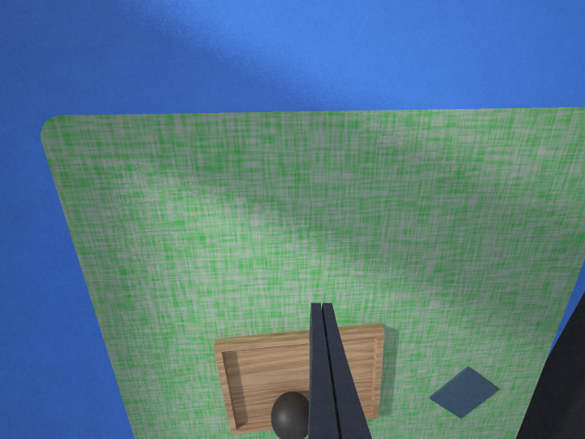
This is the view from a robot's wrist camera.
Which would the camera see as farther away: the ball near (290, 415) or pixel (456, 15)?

the ball near (290, 415)

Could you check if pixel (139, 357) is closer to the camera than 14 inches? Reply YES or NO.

YES

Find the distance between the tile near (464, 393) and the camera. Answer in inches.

about 11.5 inches

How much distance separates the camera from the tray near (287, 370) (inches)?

about 10.4 inches

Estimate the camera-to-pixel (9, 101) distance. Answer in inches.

about 7.0 inches

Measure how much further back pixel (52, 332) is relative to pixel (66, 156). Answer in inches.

about 1.9 inches

